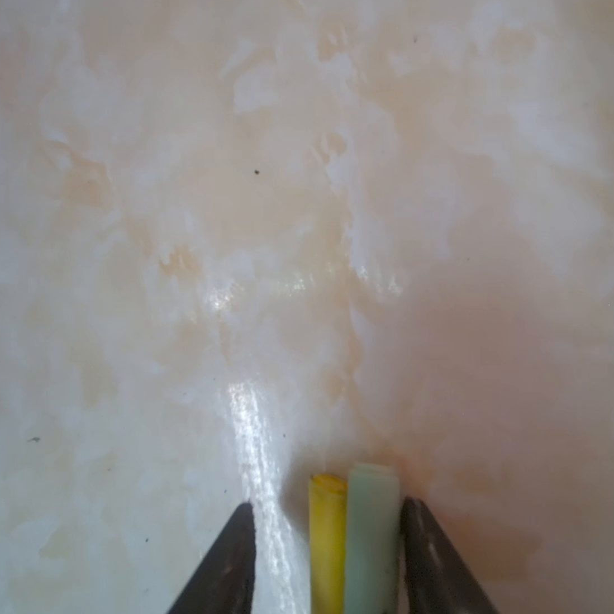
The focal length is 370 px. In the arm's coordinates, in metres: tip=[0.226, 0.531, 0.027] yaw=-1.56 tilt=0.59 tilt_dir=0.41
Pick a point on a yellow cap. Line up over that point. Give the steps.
Yellow cap: at (327, 557)
Spot straight below the gripper: (323, 521)
Offset right in the picture ~ 0.001 m
Offset up in the picture ~ -0.008 m
Picture right, in the arm's axes = (cos(yaw), sin(yaw)) = (cos(-1.56), sin(-1.56)) = (0.011, -1.000)
Picture up, in the arm's axes = (-sin(yaw), cos(yaw)) = (1.000, 0.011)
Move = offset right * picture right + offset up * picture up = 0.001 * (0.011, -1.000) + (-0.008) * (1.000, 0.011) = (-0.008, -0.001) m
Goal = tip + move = (0.226, 0.531) + (-0.008, -0.001) = (0.218, 0.530) m
Length of the move = sqrt((-0.008)**2 + (-0.001)**2) = 0.008 m
Lined up before moving (within 0.02 m)? 0.008 < 0.02, so yes
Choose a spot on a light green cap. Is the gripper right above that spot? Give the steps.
Light green cap: at (369, 546)
Spot straight below the gripper: (323, 521)
Offset right in the picture ~ 0.012 m
Offset up in the picture ~ -0.003 m
Picture right, in the arm's axes = (cos(yaw), sin(yaw)) = (cos(-1.56), sin(-1.56)) = (0.011, -1.000)
Picture up, in the arm's axes = (-sin(yaw), cos(yaw)) = (1.000, 0.011)
Move = offset right * picture right + offset up * picture up = 0.012 * (0.011, -1.000) + (-0.003) * (1.000, 0.011) = (-0.003, -0.012) m
Goal = tip + move = (0.226, 0.531) + (-0.003, -0.012) = (0.223, 0.519) m
Length of the move = sqrt((-0.003)**2 + (-0.012)**2) = 0.012 m
Lined up (within 0.02 m)? 0.012 < 0.02, so yes
